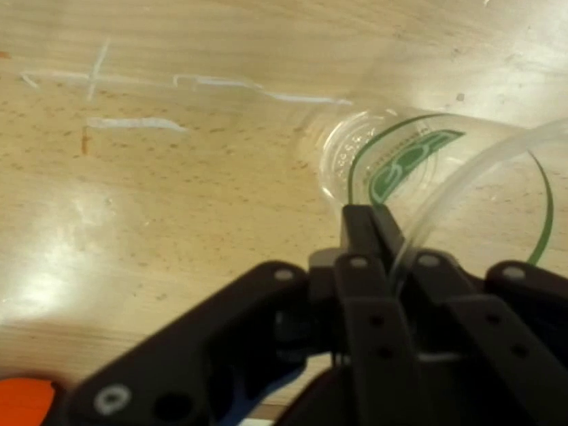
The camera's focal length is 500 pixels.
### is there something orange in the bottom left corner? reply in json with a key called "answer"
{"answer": "yes"}

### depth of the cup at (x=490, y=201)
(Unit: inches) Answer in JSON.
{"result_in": 9.9}

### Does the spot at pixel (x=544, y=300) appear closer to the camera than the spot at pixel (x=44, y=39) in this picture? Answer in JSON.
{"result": true}

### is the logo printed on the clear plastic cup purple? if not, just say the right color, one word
green

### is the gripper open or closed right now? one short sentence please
the gripper looks closed, with its fingers together at the cup's edge.

